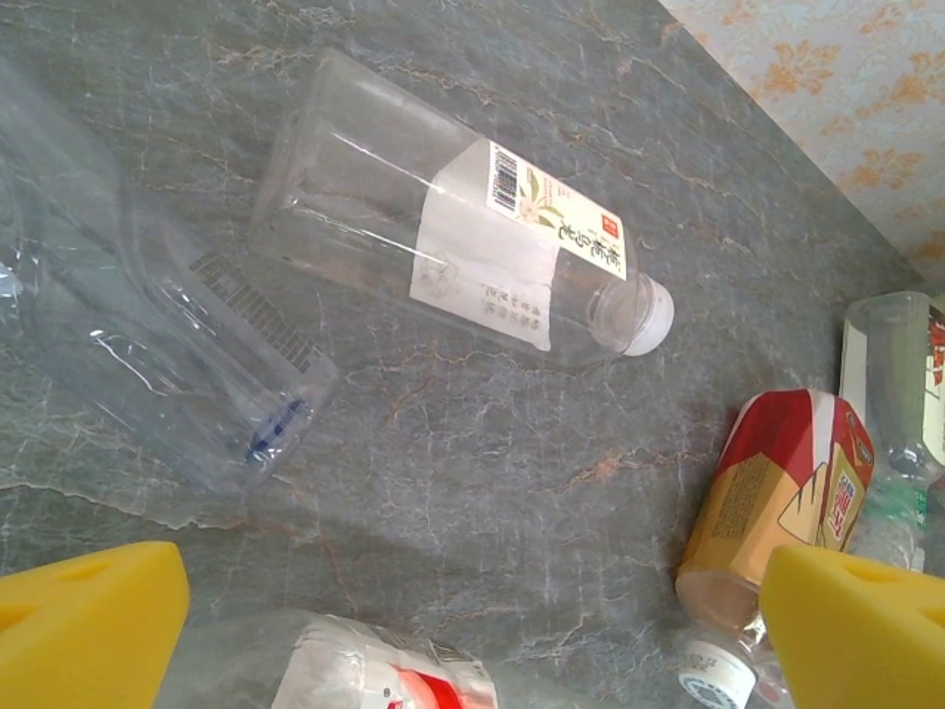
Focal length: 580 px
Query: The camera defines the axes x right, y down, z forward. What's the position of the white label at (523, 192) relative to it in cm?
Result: (2.3, -6.4, 22.9)
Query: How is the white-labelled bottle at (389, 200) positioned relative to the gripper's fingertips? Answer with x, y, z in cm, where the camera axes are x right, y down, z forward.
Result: (-2.7, -8.8, 10.4)
